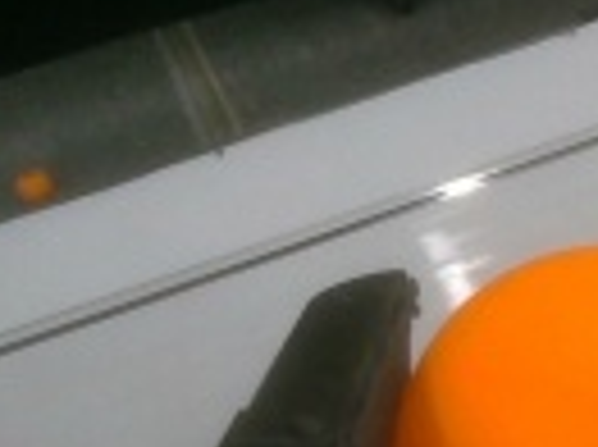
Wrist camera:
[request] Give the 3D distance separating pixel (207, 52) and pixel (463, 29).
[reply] ~34.8 centimeters.
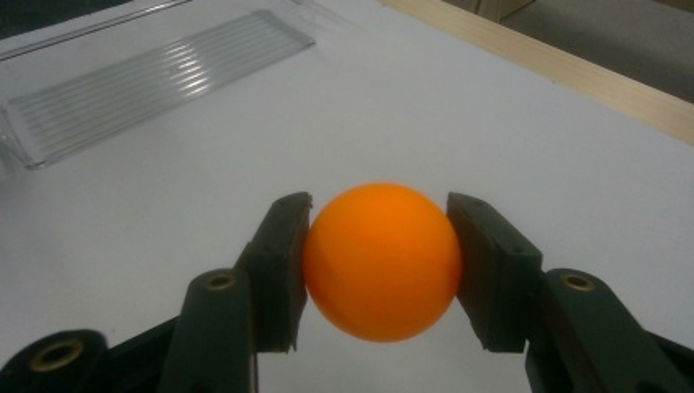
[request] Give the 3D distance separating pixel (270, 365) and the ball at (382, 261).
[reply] ~12.2 centimeters.
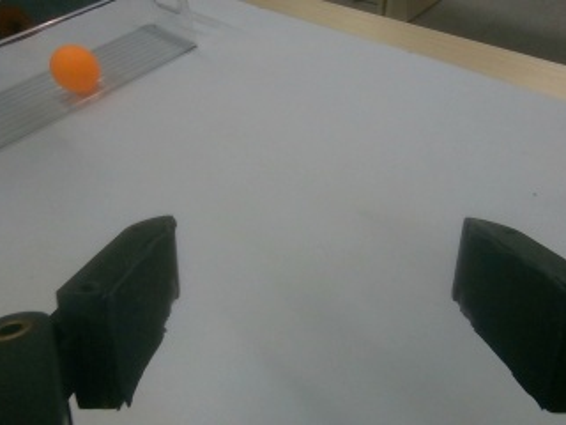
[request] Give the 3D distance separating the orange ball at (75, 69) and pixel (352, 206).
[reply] ~27.0 centimeters.
